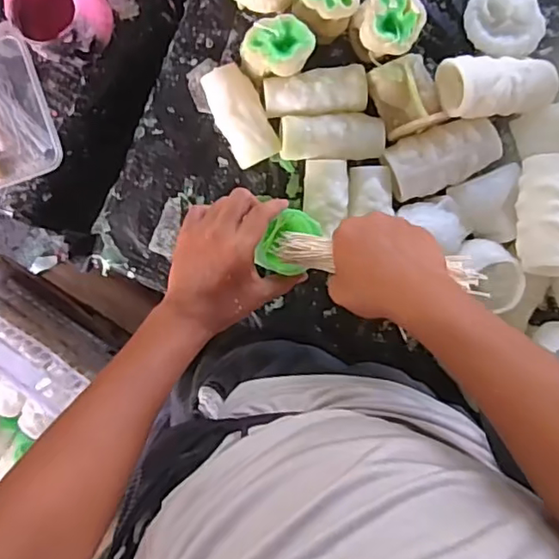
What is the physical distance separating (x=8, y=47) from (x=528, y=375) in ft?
2.05

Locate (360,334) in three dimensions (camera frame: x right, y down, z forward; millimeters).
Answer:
(91, 58, 689)

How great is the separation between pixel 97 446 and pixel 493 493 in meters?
0.27

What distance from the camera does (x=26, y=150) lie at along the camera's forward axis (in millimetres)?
627

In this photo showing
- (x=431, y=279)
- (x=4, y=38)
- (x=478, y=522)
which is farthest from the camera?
(x=4, y=38)

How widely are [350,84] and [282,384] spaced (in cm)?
31.6

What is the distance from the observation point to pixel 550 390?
1.274ft

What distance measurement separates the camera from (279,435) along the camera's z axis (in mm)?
444

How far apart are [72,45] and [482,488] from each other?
530mm

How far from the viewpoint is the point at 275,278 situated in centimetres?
56.7

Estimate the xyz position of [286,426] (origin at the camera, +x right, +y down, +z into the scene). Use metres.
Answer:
(0.003, 0.107, 0.458)

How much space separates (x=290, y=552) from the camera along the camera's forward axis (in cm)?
35.0

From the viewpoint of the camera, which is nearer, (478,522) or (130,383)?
(478,522)

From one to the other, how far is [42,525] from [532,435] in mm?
320

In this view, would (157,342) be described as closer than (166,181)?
Yes

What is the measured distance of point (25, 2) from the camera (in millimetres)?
545

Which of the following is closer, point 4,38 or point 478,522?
point 478,522

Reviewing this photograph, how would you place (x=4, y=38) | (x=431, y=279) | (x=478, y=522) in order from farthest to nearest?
(x=4, y=38)
(x=431, y=279)
(x=478, y=522)

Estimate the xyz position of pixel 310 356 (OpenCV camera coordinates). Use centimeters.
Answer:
(3.0, 7.4, 61.4)

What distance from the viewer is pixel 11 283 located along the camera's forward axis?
0.94 metres

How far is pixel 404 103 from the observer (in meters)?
0.61

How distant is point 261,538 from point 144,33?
0.55 m

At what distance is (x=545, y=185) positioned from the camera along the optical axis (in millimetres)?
593
